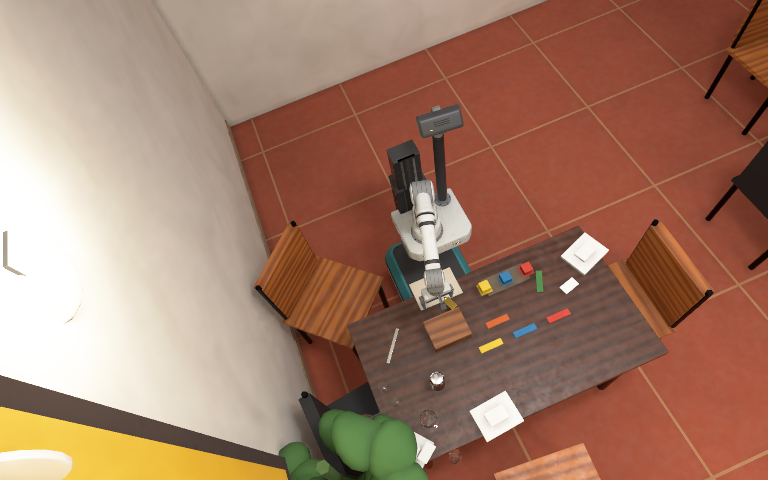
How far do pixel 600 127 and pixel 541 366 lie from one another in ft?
7.236

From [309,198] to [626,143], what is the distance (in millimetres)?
2322

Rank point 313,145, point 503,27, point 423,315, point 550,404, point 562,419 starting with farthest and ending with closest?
1. point 503,27
2. point 313,145
3. point 562,419
4. point 423,315
5. point 550,404

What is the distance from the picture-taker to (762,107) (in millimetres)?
3229

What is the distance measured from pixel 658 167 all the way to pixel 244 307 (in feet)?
9.482

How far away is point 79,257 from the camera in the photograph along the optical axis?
1.118m

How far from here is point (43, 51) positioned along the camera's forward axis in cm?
136.8

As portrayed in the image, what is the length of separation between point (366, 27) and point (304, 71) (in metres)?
0.599

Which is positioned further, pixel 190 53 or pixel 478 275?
pixel 190 53

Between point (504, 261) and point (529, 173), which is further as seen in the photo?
point (529, 173)

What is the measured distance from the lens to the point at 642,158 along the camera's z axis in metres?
3.498

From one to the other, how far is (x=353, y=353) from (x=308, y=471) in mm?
1325

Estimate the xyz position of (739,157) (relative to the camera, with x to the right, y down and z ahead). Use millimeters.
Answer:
(2409, -559, 3396)

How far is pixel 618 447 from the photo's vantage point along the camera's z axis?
2.683 meters

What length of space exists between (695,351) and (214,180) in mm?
2890

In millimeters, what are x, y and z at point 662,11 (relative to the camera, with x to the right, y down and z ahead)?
(2293, -1881, 4126)

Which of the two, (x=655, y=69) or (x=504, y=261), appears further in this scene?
(x=655, y=69)

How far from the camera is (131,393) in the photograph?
1.097 meters

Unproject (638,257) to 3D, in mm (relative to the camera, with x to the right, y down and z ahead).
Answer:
(1286, 88, 2532)

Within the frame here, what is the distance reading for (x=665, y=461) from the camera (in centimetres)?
262.2

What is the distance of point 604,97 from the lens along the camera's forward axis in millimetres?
3794

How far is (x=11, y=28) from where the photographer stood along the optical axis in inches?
49.06

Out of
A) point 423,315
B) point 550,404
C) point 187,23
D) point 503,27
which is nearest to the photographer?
point 550,404
